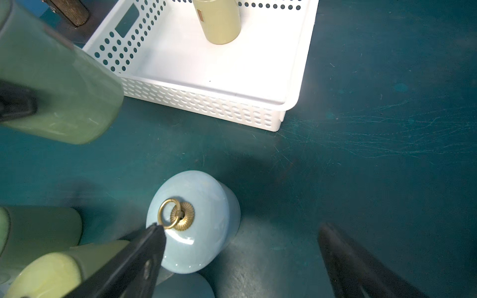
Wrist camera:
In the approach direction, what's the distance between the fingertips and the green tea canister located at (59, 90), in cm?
Approximately 6.4 centimetres.

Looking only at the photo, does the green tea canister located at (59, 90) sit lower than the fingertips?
No.

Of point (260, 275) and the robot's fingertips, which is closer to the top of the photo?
The robot's fingertips are closer to the top edge than point (260, 275).

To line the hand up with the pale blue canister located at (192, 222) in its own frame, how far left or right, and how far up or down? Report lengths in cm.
To center the pale blue canister located at (192, 222) on the tool axis, the gripper moves 4.2 centimetres to the left and 3.7 centimetres down.

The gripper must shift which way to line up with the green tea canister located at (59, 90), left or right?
That's left.

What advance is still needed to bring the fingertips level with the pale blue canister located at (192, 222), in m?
The pale blue canister located at (192, 222) is 0.041 metres ahead.

